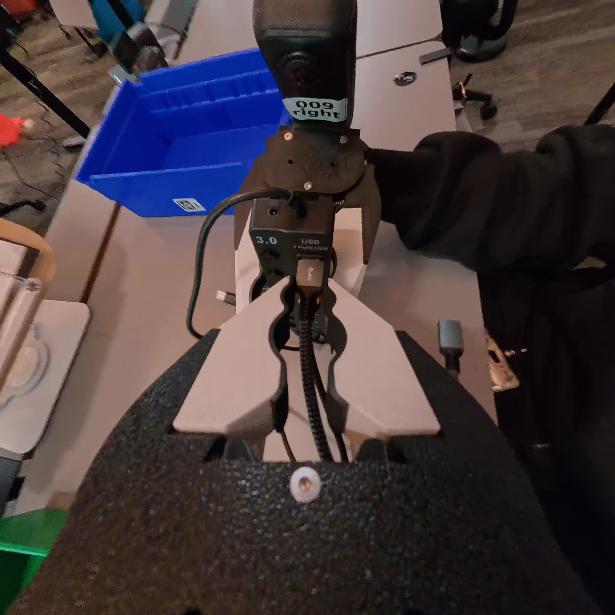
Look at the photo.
(1) The surface at 91,121 or the surface at 287,490, farther from camera? Tell me briefly.
Solution: The more distant is the surface at 91,121.
(2) What depth would a depth sensor at the camera report for the surface at 97,168? I need it in mm. Tell me briefly.
Solution: Somewhere near 401 millimeters.
(3) what depth is the surface at 577,61 at
I need it in mm. Tell me briefly.
Solution: Roughly 1194 millimeters.
(4) Any idea how far the surface at 108,35 is from the surface at 316,319? I need it in mm. Tell me briefly.
Solution: Just about 3810 millimeters.
(5) The surface at 108,35 or the surface at 316,319: which one is nearer the camera? Tell me briefly.
Solution: The surface at 316,319 is in front.
(6) what is distance of the surface at 495,358 to the camera
I need it in mm. Tell me briefly.
Solution: Depth: 308 millimeters.
(7) Roughly how far is the surface at 495,358 from the surface at 577,61 in the actual scene? I need it in mm. Tell me briefly.
Solution: approx 1810 millimeters
